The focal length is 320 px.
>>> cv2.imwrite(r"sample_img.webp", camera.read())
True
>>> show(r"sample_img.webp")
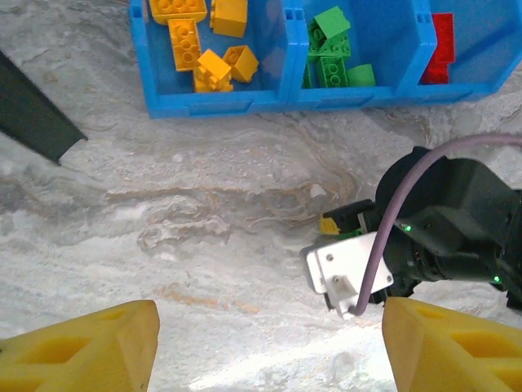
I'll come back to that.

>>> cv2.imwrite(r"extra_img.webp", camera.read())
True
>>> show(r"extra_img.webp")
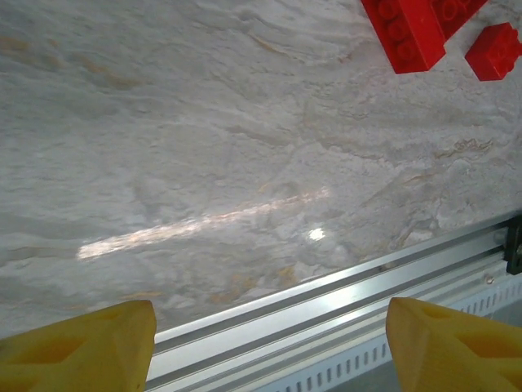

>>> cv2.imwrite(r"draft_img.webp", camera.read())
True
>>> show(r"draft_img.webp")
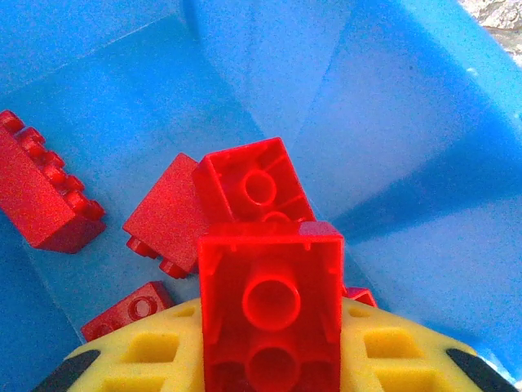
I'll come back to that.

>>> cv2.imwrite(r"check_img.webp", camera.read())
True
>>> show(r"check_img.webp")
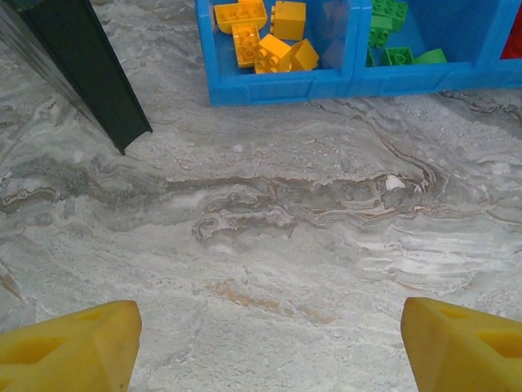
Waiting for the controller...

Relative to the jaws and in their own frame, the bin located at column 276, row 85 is 8 mm to the right, 31 mm up and 286 mm forward.
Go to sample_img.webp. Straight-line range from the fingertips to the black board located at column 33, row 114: 273 mm.
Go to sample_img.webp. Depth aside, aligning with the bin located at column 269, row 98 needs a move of 0 mm to the right and 17 mm up.
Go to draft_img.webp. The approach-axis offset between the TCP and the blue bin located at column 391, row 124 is 15 mm.
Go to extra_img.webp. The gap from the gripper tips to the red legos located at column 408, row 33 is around 208 mm.
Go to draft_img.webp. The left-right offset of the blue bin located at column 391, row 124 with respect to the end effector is 32 mm to the right.
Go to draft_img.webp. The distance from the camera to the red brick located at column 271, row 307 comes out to 65 mm.
